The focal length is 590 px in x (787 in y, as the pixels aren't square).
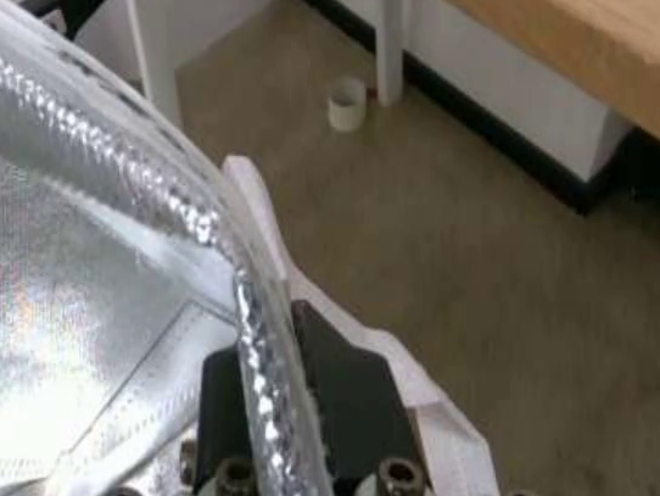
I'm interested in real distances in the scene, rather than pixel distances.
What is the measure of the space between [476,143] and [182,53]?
0.73m

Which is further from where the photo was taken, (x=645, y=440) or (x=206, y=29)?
(x=206, y=29)

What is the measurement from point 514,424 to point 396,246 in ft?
1.08

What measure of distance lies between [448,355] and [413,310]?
9.0 cm

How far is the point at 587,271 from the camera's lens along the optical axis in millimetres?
1108

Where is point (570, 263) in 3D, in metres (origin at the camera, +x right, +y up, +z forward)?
(0.415, -0.025, 1.119)

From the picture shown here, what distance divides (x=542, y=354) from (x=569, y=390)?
0.06 m

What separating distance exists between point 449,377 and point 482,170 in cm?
37.8

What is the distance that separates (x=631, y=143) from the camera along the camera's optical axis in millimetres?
1160

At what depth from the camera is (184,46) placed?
1.49 meters

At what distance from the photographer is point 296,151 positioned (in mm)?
1311

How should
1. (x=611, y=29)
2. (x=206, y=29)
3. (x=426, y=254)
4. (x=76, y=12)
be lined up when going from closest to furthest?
(x=611, y=29) → (x=76, y=12) → (x=426, y=254) → (x=206, y=29)

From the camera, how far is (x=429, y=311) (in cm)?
107.9

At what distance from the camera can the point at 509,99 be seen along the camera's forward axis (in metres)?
1.21

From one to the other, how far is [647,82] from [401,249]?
931 millimetres

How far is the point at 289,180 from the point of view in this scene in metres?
1.27

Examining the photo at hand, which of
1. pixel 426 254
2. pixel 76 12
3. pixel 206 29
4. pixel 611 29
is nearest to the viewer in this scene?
pixel 611 29

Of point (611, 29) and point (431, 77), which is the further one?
point (431, 77)

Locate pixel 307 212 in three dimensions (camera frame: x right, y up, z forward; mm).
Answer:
(-50, 51, 1219)

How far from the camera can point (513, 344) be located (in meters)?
1.04

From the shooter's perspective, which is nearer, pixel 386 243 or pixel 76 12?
pixel 76 12

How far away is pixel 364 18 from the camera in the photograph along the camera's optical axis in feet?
4.79

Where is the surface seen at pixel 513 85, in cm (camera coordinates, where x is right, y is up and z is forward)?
(33.5, 22.4, 119.7)
